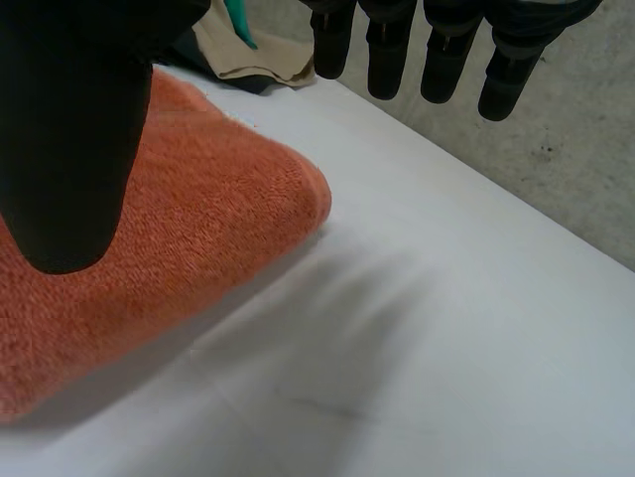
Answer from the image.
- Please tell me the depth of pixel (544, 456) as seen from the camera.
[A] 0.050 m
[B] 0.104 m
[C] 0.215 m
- [C]
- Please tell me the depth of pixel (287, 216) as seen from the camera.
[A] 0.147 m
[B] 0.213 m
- [B]
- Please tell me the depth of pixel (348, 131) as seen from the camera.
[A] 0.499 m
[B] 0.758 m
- [A]
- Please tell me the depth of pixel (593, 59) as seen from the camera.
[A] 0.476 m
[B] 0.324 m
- [A]
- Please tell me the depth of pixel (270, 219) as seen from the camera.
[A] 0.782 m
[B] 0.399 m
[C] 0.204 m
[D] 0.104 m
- [C]
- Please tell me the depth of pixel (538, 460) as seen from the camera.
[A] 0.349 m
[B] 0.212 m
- [B]
